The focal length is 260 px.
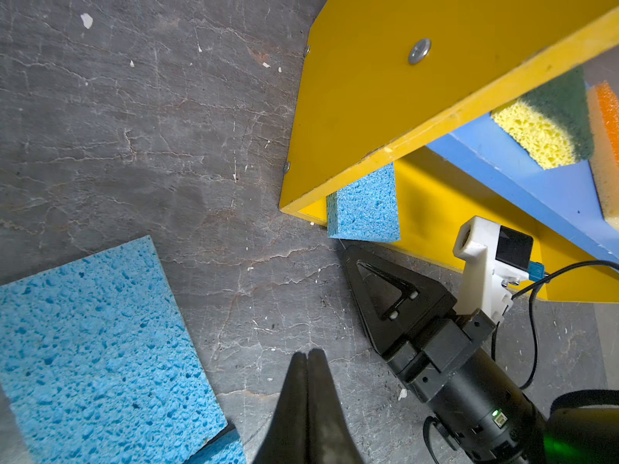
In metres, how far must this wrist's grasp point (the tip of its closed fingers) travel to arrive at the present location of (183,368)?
0.100

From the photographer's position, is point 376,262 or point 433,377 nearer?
point 433,377

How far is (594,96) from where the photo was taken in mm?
224

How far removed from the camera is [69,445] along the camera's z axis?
5.08 inches

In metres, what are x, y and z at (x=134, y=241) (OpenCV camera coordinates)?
(-0.103, 0.005, 0.153)

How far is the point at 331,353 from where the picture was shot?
22.4 cm

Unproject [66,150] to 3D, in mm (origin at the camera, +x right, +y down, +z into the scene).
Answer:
(-146, -46, 154)

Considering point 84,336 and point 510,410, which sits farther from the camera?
point 510,410

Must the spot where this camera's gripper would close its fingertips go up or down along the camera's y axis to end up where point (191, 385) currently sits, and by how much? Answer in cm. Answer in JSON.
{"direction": "down", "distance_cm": 3.9}

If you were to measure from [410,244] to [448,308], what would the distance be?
0.107 meters

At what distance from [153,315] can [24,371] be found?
5.5 cm

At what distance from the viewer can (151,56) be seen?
0.187 meters

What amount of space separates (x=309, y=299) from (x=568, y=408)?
16.5 centimetres

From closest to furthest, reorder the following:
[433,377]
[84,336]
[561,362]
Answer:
[84,336]
[433,377]
[561,362]

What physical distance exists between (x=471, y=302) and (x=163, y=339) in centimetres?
21.2

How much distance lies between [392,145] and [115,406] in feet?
0.617

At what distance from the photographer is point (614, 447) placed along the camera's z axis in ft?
0.392

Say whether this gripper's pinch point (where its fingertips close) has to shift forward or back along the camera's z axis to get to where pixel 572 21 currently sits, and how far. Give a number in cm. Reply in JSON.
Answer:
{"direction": "back", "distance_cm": 3.1}

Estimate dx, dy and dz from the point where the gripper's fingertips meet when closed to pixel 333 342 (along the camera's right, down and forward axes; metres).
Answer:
(0.021, 0.041, 0.129)

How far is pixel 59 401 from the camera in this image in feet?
0.425

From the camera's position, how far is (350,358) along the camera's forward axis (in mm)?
233

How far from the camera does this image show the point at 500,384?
173mm

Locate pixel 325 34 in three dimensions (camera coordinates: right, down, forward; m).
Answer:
(0.014, -0.167, 0.228)

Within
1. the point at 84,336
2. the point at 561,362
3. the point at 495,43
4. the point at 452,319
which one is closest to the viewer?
the point at 495,43

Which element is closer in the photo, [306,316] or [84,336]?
[84,336]

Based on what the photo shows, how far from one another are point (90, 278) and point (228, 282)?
78 mm

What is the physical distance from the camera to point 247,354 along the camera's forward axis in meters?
0.188
